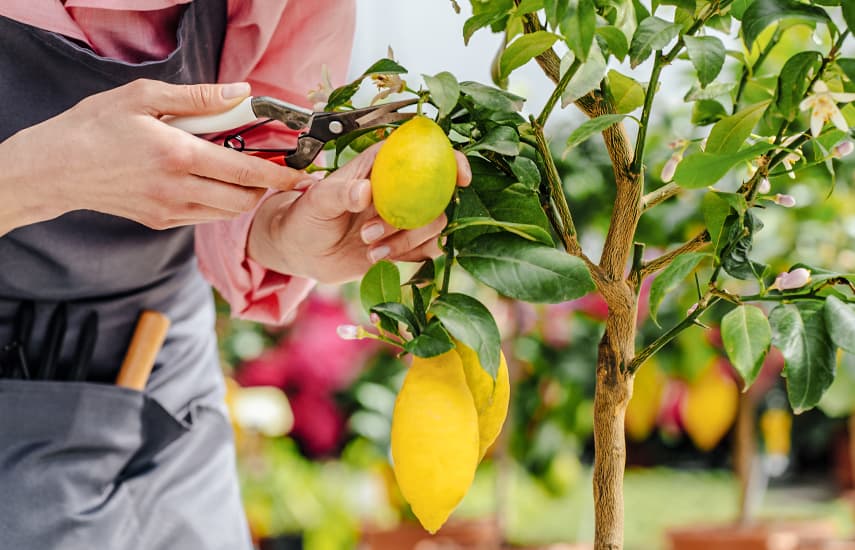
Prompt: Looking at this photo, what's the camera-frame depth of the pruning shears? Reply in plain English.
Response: It's roughly 855 millimeters from the lens.

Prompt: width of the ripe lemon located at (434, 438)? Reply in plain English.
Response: 48 millimeters or so.

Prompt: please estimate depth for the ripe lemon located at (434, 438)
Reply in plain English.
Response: The depth is 771 millimeters.

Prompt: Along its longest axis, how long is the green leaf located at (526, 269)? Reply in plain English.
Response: That's around 77 millimeters.

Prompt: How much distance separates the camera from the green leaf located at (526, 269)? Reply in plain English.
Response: Its depth is about 759 millimeters.

